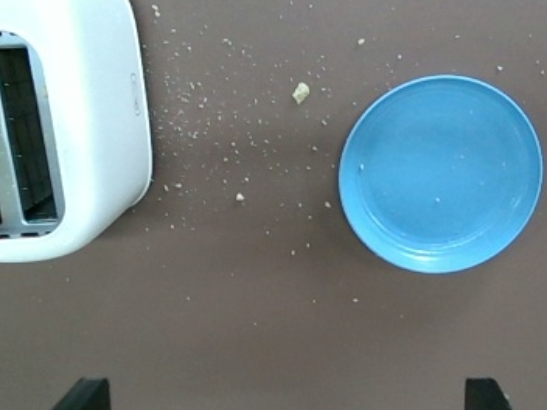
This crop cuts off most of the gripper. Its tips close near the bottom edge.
Input: From the wrist camera view, is the toaster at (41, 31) on the gripper's left side? Format: JSON
Output: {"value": true}
Input: Determine if the end effector, advanced 0.6 meters along its pointing direction, would still be short of the toaster. Format: JSON
Output: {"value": false}
